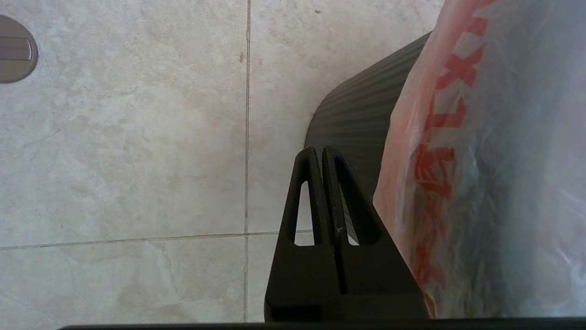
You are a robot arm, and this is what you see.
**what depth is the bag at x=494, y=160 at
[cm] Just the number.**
7.2

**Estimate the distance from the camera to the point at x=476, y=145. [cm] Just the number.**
7.4

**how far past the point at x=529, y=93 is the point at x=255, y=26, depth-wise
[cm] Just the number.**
25.1

